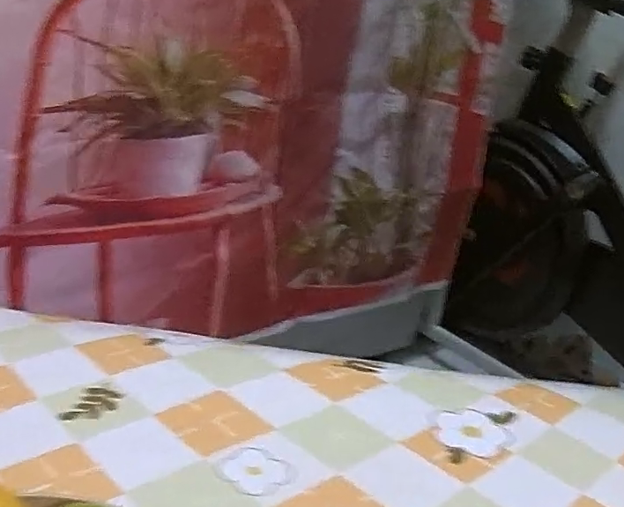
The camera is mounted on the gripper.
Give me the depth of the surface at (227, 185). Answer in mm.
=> 962 mm
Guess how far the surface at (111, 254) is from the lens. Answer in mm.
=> 869 mm
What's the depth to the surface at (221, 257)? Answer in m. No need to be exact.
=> 1.00 m
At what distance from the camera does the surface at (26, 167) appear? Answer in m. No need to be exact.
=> 0.74 m
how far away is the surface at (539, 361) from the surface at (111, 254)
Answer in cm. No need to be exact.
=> 103 cm
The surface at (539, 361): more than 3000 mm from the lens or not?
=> nope
